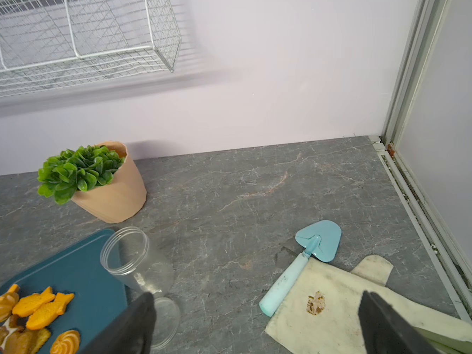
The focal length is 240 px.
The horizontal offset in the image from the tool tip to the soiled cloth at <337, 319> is 11.7 centimeters to the right.
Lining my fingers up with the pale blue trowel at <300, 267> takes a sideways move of 7.1 centimeters to the right.
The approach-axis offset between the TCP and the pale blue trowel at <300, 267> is 22.2 centimeters.
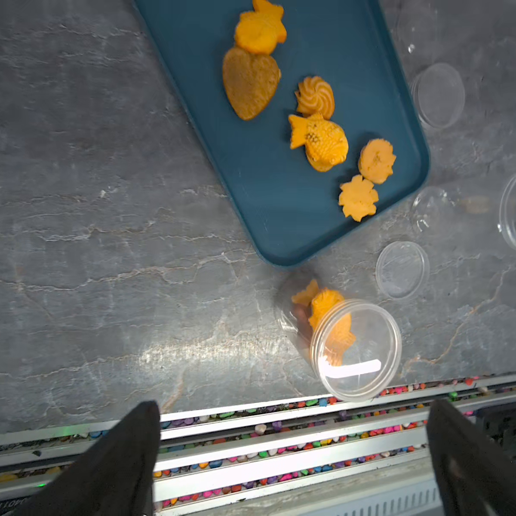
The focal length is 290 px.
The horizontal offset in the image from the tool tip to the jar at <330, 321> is 2.9 centimeters to the right.
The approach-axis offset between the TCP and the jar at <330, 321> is 8.9 centimeters.
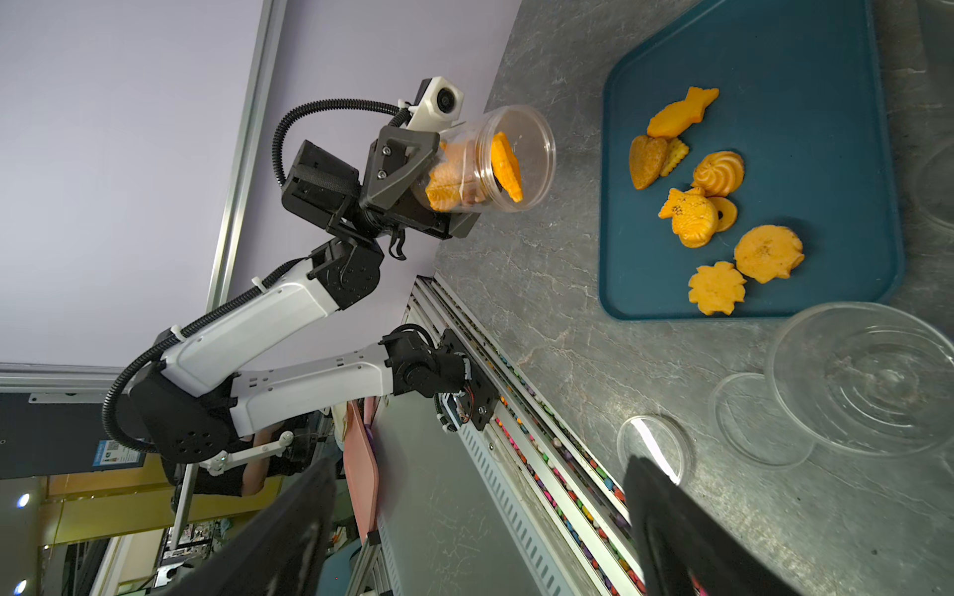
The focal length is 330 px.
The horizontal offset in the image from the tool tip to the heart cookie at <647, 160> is 17.0 centimeters to the right.
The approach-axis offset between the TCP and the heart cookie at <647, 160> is 30.4 centimeters.
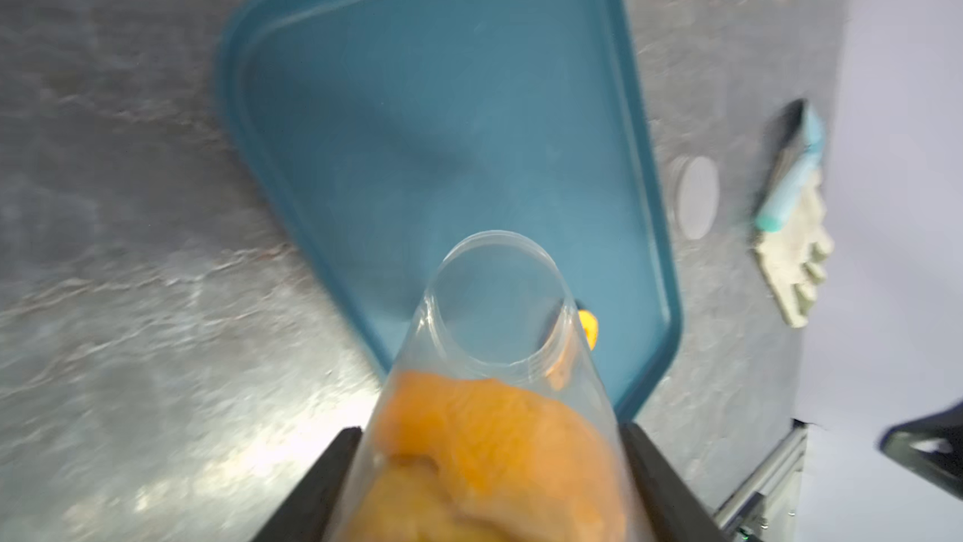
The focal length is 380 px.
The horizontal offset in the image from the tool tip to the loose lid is 18.4 centimeters to the right.
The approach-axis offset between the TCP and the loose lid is 23.3 centimeters.
